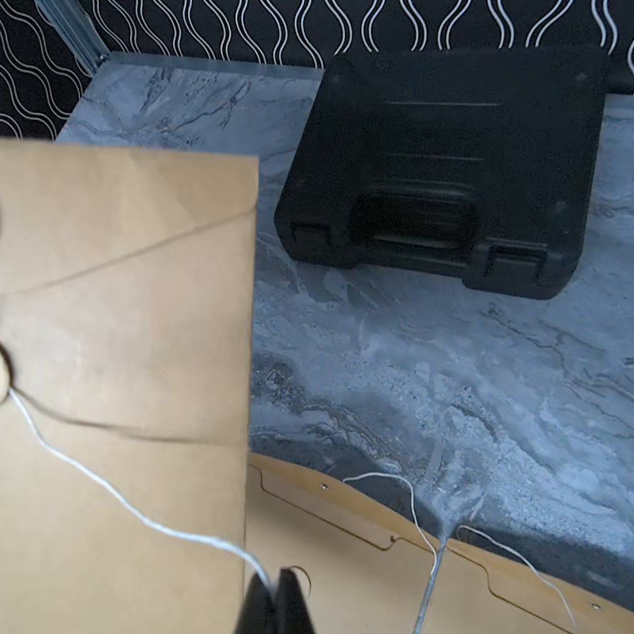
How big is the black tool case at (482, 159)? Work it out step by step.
Physical span ≈ 23.1 cm
Edges: (303, 133), (592, 176)
Apparent span = √((592 - 303)² + (176 - 133)²) = 292 px
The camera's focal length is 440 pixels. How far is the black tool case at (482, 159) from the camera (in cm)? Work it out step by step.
Depth = focal length × physical span / apparent span = 440 × 23.1 / 292 = 34.8 cm
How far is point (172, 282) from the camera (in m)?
0.13
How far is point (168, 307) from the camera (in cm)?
12.9
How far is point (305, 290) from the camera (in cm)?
42.2
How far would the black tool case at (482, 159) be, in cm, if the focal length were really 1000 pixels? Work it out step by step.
Depth = focal length × physical span / apparent span = 1000 × 23.1 / 292 = 79.1 cm
